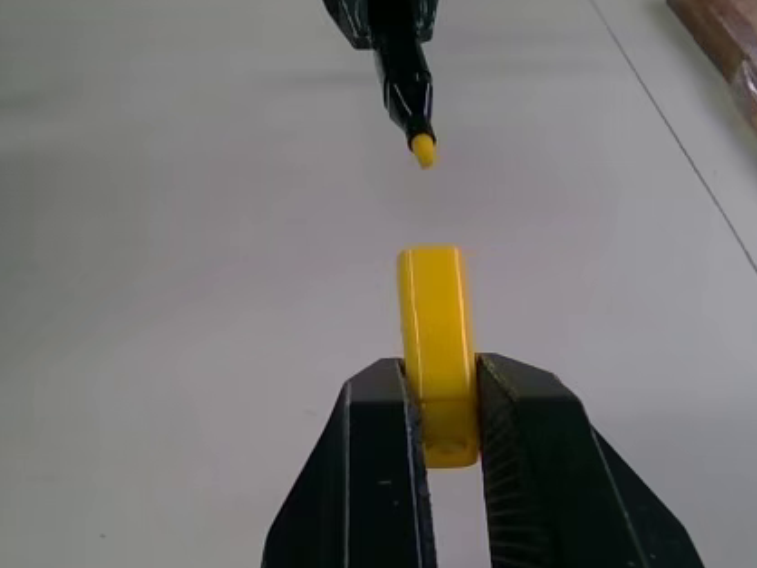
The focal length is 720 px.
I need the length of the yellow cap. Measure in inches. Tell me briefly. The span of the yellow cap along its longest direction is 1.3 inches.
